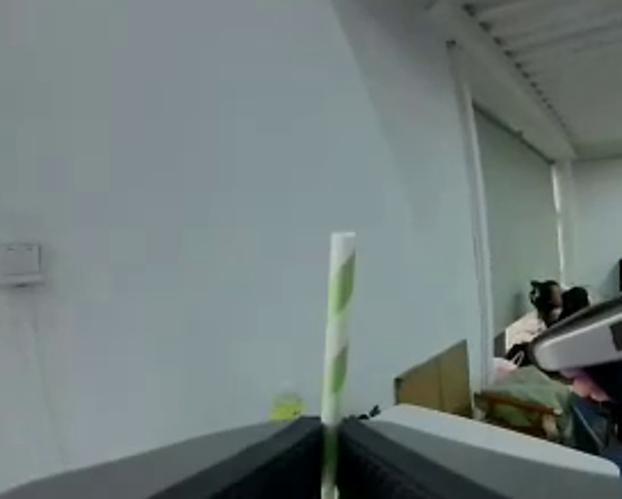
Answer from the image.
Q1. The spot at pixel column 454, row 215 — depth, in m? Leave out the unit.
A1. 1.542

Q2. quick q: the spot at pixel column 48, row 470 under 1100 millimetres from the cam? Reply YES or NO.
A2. YES

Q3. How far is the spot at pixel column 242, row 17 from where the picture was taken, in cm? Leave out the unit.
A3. 83.6

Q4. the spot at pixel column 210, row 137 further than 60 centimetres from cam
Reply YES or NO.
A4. YES

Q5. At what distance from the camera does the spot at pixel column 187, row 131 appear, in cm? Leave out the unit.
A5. 72.8

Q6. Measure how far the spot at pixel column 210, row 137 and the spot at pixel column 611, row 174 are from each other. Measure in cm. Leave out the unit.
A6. 512.9

